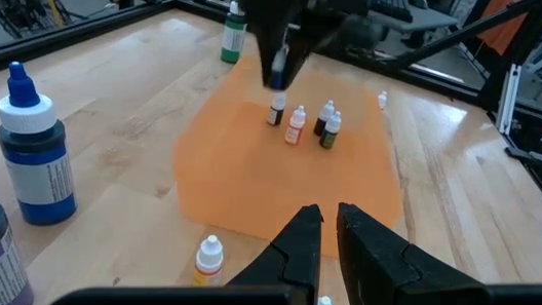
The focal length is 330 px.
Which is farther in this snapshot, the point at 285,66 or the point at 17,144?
the point at 285,66

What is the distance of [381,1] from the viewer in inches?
37.63

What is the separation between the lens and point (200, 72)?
525 millimetres

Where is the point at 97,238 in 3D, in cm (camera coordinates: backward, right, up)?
(-25.9, -13.0, -6.5)

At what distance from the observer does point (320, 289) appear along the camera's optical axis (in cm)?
26.4

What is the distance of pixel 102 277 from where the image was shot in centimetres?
23.5

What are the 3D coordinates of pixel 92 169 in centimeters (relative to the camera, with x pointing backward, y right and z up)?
(-31.4, -16.1, -1.6)

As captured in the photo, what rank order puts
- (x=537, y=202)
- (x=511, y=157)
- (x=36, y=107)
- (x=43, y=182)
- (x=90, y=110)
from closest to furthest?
1. (x=36, y=107)
2. (x=43, y=182)
3. (x=90, y=110)
4. (x=537, y=202)
5. (x=511, y=157)

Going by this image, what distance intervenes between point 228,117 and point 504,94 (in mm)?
581

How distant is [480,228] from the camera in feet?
1.201

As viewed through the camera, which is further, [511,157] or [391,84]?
[391,84]

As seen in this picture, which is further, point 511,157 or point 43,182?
point 511,157

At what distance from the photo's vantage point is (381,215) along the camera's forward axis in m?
0.349

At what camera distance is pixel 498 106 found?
675 millimetres

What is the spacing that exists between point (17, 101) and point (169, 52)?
374 mm

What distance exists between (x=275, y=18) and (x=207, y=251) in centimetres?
18.6

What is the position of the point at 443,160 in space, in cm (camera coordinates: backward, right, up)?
(-47.5, 25.7, -1.2)

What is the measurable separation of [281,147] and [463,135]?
36.9cm

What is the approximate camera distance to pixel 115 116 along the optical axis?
0.385m

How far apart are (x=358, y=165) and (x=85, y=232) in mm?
297

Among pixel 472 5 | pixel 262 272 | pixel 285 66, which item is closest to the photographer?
pixel 262 272

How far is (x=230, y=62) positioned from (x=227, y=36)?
0.043m

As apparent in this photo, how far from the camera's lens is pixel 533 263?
13.25 inches
